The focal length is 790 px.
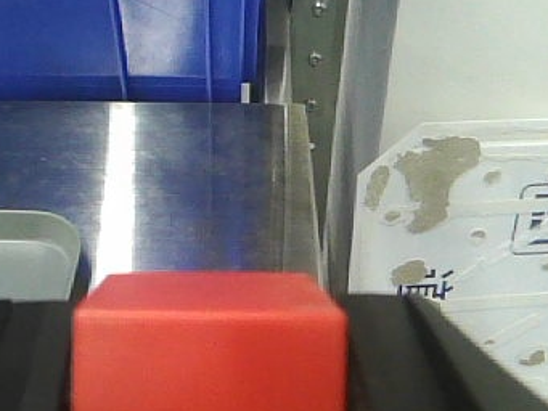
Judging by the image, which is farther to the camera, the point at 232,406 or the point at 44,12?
the point at 44,12

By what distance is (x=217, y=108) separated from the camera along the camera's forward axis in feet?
1.883

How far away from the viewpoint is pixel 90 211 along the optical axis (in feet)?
1.597

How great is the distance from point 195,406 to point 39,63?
517 millimetres

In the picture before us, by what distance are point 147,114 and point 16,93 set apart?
11.1cm

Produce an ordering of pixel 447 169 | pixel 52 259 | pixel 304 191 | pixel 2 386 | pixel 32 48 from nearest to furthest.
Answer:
pixel 2 386
pixel 52 259
pixel 304 191
pixel 32 48
pixel 447 169

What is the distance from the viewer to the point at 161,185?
0.508 m

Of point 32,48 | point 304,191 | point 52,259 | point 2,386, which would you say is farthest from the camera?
point 32,48

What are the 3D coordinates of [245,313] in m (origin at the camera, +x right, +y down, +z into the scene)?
(-0.003, 0.012, 0.094)

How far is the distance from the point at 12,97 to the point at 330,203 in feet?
1.721

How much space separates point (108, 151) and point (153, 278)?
43.4 centimetres

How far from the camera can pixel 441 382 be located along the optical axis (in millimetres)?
97

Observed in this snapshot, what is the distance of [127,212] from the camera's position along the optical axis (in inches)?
19.18

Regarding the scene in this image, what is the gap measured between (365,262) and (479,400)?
2.892 ft

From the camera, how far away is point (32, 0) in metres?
0.526

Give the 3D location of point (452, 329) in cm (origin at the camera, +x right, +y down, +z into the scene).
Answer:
(2.2, 1.5, 10.4)

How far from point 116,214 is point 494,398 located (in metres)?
0.415

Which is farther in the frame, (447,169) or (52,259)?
(447,169)

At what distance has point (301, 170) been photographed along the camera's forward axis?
52.6 centimetres

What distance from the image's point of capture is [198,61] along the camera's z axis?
1.870ft

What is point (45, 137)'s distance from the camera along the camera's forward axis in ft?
1.770

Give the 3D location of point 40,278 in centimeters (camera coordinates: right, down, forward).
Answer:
(-12.8, 4.0, 43.9)

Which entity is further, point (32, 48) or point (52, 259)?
point (32, 48)
